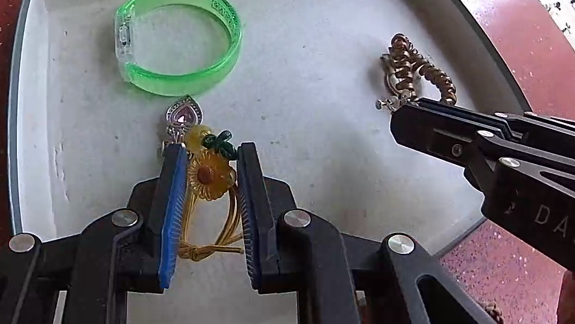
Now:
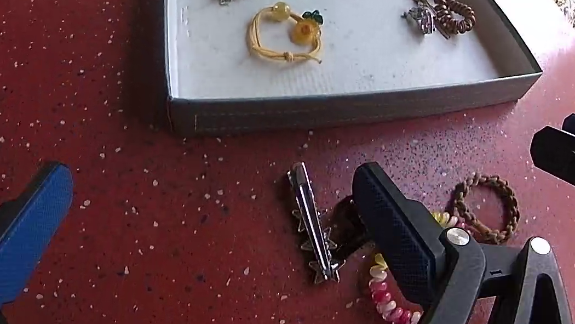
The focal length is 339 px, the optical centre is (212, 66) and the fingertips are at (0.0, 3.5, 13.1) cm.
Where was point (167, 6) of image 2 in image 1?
[16, 173]
